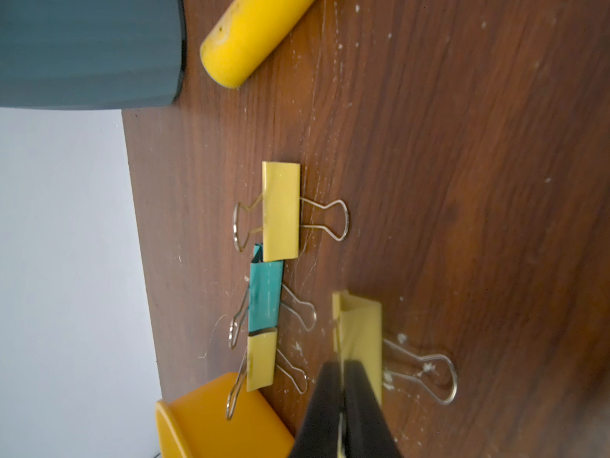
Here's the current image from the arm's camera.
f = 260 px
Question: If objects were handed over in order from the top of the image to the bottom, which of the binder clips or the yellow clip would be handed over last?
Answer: The yellow clip.

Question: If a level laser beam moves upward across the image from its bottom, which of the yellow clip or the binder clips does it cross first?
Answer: The yellow clip.

